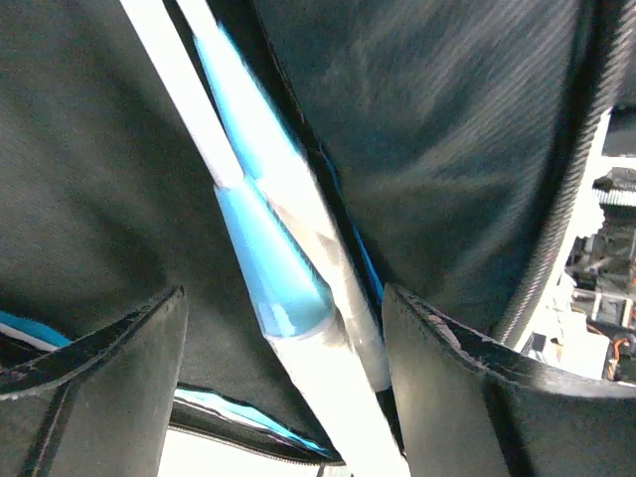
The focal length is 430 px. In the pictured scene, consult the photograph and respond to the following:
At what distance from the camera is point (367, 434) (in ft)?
0.522

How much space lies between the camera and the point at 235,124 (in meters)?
0.104

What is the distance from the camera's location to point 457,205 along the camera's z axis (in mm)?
121

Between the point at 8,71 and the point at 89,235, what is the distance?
0.163 ft

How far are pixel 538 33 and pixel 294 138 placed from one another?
5.8cm

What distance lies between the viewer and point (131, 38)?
0.132m

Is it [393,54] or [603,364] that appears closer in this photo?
[393,54]

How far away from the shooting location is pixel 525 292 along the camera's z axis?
12.7cm

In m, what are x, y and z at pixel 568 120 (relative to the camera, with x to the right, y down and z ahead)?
(0.054, -0.026, 0.097)

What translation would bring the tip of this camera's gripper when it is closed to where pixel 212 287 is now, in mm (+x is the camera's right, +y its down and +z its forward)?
(-31, 1, 24)

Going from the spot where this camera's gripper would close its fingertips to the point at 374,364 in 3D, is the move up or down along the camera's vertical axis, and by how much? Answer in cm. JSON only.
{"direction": "down", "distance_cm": 2.5}

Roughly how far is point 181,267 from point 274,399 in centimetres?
9.5

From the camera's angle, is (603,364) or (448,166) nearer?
(448,166)

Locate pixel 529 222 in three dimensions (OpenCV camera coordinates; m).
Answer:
(0.056, -0.004, 0.117)

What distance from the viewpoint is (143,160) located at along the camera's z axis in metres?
0.141

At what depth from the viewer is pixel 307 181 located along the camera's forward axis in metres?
0.116

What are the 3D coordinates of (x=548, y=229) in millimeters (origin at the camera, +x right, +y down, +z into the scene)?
(60, -2, 115)

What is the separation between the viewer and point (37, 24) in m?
0.110

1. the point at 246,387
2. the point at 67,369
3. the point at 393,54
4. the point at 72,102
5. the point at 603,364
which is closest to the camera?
the point at 67,369

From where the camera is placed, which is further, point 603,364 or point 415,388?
point 603,364

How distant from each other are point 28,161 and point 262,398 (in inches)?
5.83

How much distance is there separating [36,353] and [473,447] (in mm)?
119

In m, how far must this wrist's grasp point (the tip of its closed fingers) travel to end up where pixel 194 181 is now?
0.054

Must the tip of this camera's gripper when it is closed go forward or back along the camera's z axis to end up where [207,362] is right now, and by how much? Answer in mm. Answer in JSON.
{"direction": "forward", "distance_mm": 28}

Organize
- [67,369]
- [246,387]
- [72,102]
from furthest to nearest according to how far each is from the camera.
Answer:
1. [246,387]
2. [72,102]
3. [67,369]

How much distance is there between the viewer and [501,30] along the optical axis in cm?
9.3
